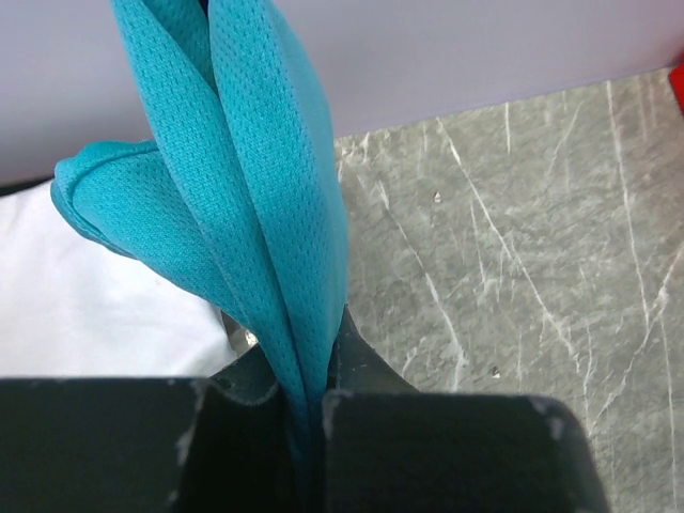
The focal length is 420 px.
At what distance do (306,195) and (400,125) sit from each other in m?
0.415

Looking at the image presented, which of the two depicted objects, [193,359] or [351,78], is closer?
[193,359]

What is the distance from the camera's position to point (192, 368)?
281 mm

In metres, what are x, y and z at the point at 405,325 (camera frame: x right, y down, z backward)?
(0.067, 0.068, -0.429)

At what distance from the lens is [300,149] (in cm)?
8.4

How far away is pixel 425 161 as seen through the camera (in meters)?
0.464

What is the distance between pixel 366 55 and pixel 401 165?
0.513 feet

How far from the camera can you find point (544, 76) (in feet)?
1.502

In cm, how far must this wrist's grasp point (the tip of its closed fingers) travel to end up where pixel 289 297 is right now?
6.3

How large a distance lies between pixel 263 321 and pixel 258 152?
34 millimetres

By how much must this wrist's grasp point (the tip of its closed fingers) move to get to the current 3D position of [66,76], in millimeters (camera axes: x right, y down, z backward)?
(-158, -127, -98)

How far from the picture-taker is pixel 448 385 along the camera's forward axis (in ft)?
1.398

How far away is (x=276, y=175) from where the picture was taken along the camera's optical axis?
8.3 centimetres

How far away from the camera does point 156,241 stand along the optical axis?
0.321 feet

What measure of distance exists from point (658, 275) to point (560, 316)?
14.3 centimetres

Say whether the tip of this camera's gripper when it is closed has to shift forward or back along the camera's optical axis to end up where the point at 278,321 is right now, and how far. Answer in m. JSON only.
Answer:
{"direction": "back", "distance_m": 0.062}

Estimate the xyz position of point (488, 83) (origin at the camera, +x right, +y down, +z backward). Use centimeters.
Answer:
(15.5, -18.3, -43.4)

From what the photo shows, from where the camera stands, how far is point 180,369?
0.279m

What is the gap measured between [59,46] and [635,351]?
0.585 meters

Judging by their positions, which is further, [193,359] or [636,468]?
[636,468]

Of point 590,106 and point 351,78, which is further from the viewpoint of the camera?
point 590,106

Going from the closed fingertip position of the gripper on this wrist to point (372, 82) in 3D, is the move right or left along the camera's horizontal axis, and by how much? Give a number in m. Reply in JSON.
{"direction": "right", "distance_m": 0.034}

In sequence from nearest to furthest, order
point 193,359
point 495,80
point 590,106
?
point 193,359
point 495,80
point 590,106

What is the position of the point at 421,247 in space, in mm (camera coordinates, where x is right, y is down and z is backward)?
(86, -13, -446)

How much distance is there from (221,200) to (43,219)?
29.7 cm

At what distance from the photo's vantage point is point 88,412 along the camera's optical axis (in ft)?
0.104

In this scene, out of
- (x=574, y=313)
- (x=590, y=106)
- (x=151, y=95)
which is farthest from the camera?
(x=590, y=106)
